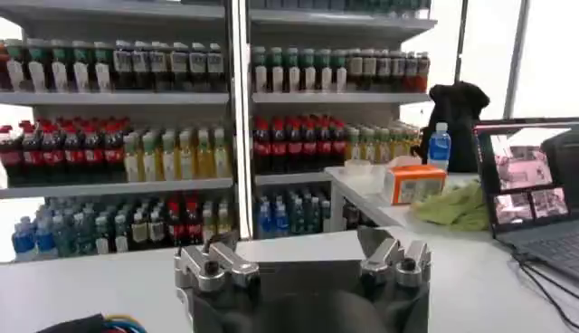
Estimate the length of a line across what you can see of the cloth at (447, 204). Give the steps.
Physical size ≈ 8.9 cm
Endpoints: (443, 191), (455, 229)
Size in the image = √((455 − 443)² + (229 − 191)²) = 40 px
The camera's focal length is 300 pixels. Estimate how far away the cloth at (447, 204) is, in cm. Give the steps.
Depth = focal length × physical size / size in the image = 300 × 8.9 / 40 = 66.8 cm
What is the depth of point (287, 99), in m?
1.29
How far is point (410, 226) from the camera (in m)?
0.67
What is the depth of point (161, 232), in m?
1.30
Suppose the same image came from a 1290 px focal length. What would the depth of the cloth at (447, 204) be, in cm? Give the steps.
Depth = focal length × physical size / size in the image = 1290 × 8.9 / 40 = 287.0 cm
